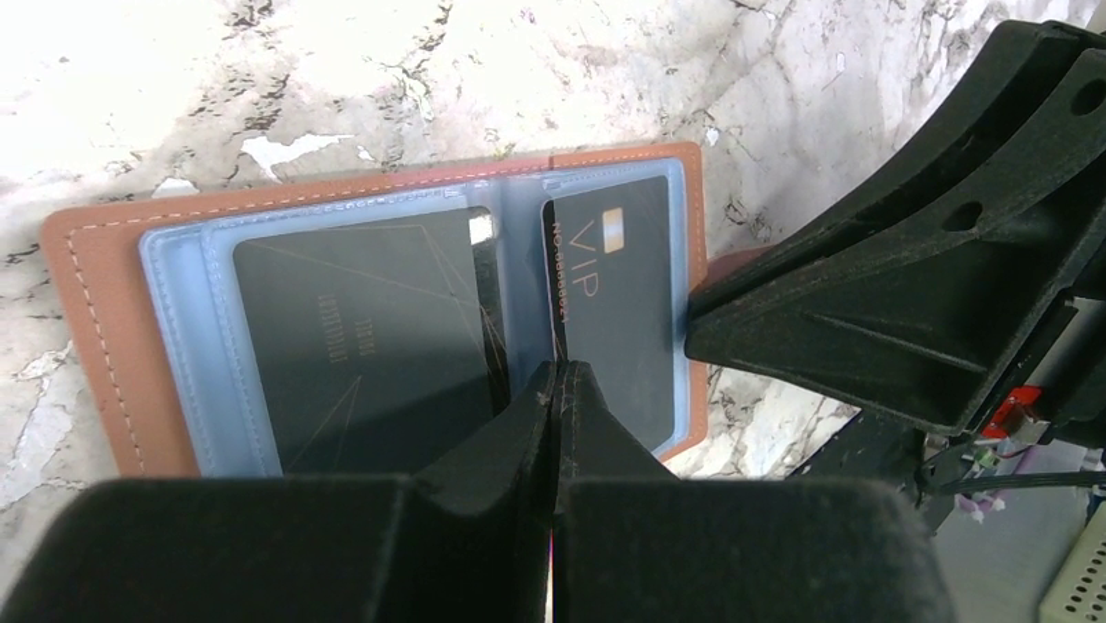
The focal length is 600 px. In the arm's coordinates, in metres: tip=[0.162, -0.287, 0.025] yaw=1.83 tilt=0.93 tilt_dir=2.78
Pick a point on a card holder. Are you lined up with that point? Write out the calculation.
Card holder: at (200, 286)
Going straight down, the gripper lands at: (522, 359)
Offset right in the image ≈ -0.073 m
Offset up in the image ≈ 0.028 m
Image right, in the arm's axes = (cos(yaw), sin(yaw)) = (cos(1.83), sin(1.83)) = (-0.256, 0.967)
Image up, in the arm's axes = (-sin(yaw), cos(yaw)) = (-0.967, -0.256)
Move = offset right × image right + offset up × image up = -0.073 × (-0.256, 0.967) + 0.028 × (-0.967, -0.256) = (-0.008, -0.078) m
Goal = tip + move = (0.162, -0.287) + (-0.008, -0.078) = (0.154, -0.365) m
Distance to move = √((-0.008)² + (-0.078)²) = 0.078 m
Lined up (within 0.02 m)? 0.078 ≥ 0.02, so no
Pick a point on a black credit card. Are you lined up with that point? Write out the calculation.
Black credit card: at (371, 295)
Going straight down, the gripper lands at: (522, 359)
Offset right in the image ≈ -0.044 m
Offset up in the image ≈ 0.023 m
Image right, in the arm's axes = (cos(yaw), sin(yaw)) = (cos(1.83), sin(1.83)) = (-0.256, 0.967)
Image up, in the arm's axes = (-sin(yaw), cos(yaw)) = (-0.967, -0.256)
Move = offset right × image right + offset up × image up = -0.044 × (-0.256, 0.967) + 0.023 × (-0.967, -0.256) = (-0.011, -0.048) m
Goal = tip + move = (0.162, -0.287) + (-0.011, -0.048) = (0.151, -0.335) m
Distance to move = √((-0.011)² + (-0.048)²) = 0.049 m
Lined up (within 0.02 m)? 0.049 ≥ 0.02, so no
